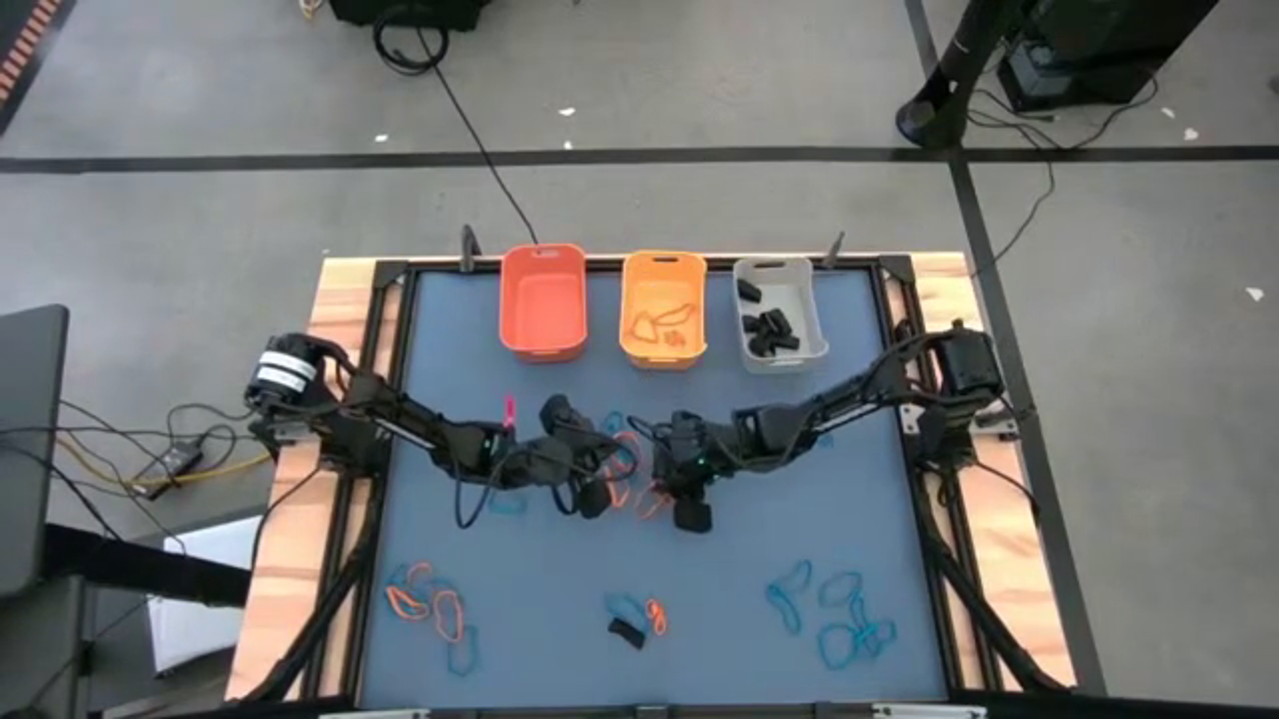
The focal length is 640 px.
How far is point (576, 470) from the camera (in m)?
0.927
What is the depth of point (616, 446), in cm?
98.9
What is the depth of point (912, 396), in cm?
70.0
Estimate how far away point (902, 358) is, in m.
0.713
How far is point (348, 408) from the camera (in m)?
0.689
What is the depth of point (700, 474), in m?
0.923
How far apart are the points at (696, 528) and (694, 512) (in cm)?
2.3
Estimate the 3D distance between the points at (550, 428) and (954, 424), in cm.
56.4
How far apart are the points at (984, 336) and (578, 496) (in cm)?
56.5
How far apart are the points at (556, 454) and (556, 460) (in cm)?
0.8
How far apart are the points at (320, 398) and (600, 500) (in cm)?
38.3
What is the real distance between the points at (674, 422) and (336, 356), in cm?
48.9
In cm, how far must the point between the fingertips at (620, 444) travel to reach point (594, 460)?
7.7
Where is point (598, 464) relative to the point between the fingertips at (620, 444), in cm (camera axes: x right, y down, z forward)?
-3.0, 2.0, -7.1
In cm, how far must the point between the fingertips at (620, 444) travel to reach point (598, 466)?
8.0
